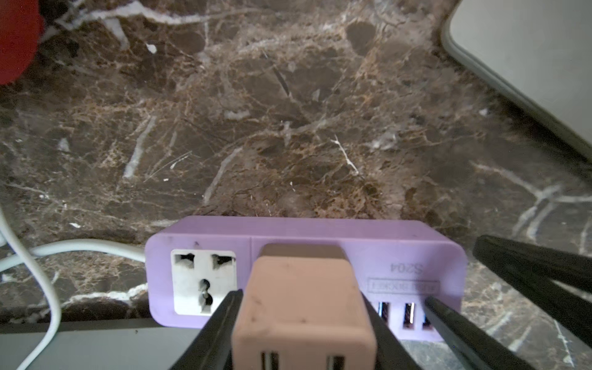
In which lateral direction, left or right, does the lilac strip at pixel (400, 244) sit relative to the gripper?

right

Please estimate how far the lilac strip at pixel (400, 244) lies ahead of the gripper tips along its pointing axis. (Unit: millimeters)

about 13 mm

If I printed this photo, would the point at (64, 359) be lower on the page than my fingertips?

yes

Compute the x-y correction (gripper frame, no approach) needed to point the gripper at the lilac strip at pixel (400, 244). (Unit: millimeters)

right 50 mm / up 21 mm

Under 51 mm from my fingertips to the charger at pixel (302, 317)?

yes

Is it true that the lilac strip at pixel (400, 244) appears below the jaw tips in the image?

no

